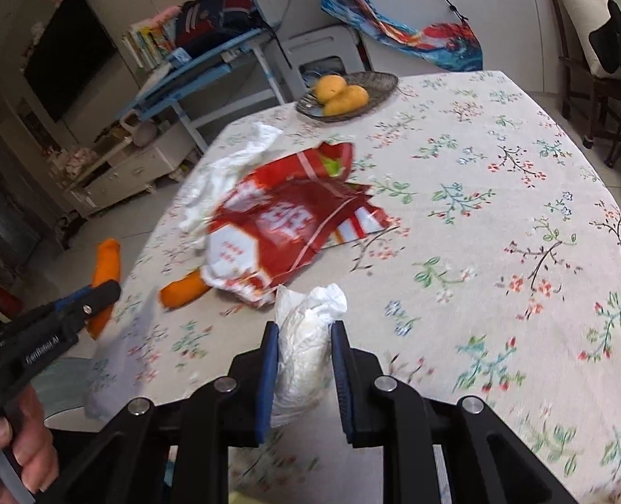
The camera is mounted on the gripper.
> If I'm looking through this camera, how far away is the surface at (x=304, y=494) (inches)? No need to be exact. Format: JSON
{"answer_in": 4}
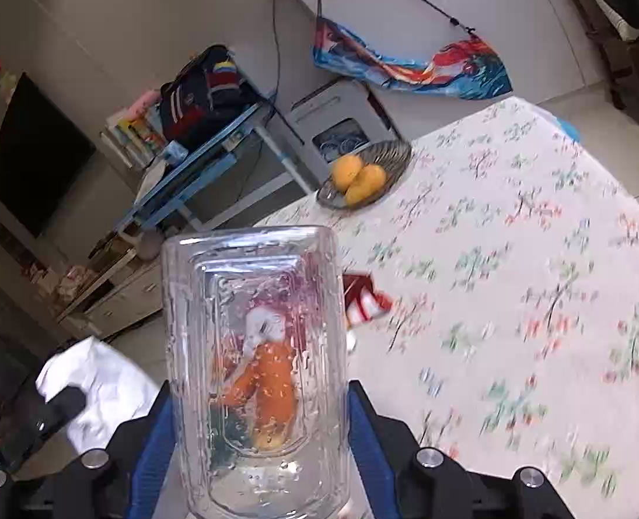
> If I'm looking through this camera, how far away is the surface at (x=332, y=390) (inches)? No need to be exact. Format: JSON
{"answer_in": 4}
